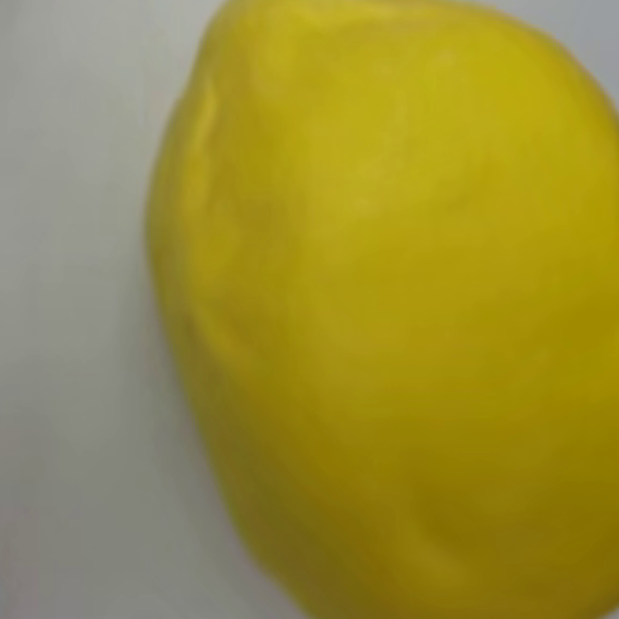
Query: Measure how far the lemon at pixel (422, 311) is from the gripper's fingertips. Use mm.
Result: I estimate 19 mm.
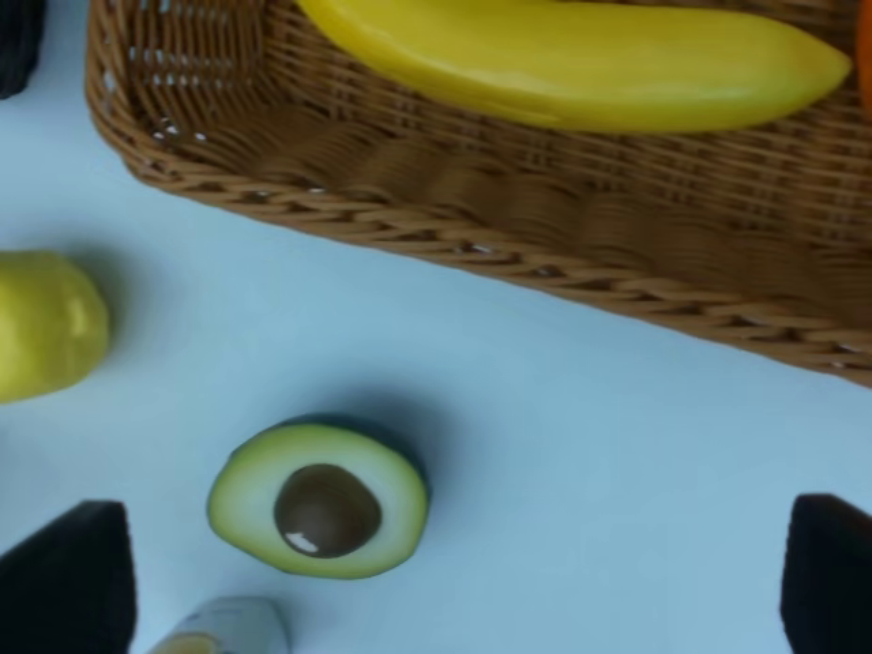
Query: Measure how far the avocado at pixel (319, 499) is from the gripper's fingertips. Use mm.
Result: I estimate 160 mm.
